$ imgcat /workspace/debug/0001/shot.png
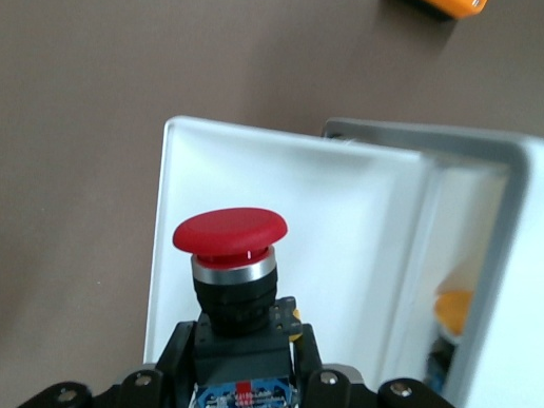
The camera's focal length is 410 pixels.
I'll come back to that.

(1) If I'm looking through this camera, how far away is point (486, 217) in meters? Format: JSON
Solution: {"value_m": 0.187}
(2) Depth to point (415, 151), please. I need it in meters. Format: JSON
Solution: {"value_m": 0.230}
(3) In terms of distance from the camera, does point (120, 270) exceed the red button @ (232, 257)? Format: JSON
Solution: {"value": true}
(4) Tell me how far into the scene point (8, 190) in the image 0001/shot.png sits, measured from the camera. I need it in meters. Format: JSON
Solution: {"value_m": 0.403}
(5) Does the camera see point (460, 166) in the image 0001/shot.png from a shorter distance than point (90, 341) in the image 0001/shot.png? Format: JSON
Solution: {"value": true}
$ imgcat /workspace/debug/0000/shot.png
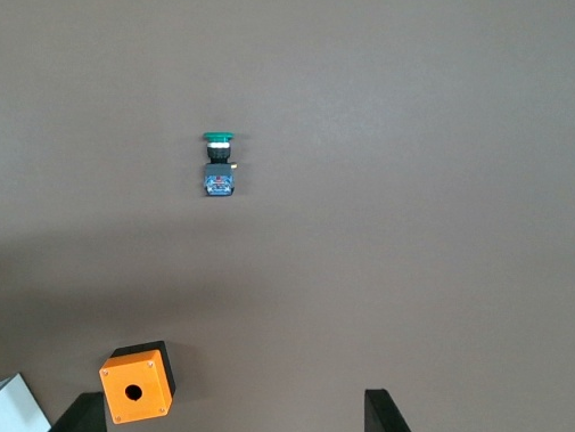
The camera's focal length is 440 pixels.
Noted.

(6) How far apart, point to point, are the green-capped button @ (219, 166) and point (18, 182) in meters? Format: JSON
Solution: {"value_m": 0.269}
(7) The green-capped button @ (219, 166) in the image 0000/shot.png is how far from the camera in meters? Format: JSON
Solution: {"value_m": 0.550}
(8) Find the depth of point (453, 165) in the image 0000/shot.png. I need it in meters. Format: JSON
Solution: {"value_m": 0.589}
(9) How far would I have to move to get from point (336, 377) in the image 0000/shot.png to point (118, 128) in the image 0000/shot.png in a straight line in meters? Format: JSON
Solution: {"value_m": 0.450}
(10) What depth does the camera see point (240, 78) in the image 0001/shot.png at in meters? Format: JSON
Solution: {"value_m": 0.402}
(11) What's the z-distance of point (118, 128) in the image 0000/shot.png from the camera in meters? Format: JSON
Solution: {"value_m": 0.560}
